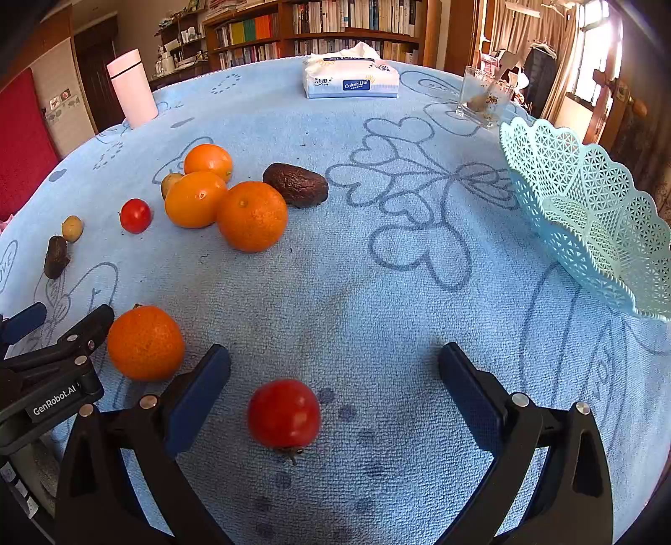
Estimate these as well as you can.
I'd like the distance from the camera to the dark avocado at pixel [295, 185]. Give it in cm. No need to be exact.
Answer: 14
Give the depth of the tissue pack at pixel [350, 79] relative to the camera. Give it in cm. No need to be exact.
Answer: 26
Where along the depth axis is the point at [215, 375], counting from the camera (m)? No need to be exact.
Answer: 0.09
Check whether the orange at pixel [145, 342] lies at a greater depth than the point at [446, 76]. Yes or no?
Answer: no
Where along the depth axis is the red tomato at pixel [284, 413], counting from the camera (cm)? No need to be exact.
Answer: 8
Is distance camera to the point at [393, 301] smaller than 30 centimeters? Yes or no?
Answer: yes
